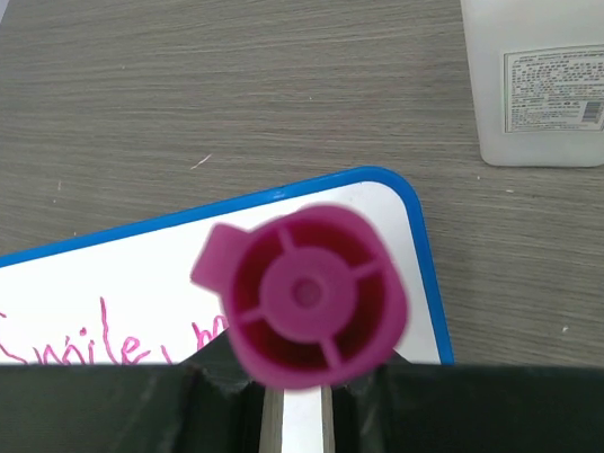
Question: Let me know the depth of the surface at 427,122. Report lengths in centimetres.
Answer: 31.4 cm.

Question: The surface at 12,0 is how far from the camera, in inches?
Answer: The camera is 24.4 in from the surface at 12,0.

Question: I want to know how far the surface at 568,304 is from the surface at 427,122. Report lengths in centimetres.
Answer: Close to 15.1 cm.

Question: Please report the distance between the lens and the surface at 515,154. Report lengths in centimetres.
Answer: It's roughly 26.4 cm from the lens.

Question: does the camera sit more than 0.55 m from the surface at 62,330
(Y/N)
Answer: N

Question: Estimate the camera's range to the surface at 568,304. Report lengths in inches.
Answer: Estimated at 9.8 in.

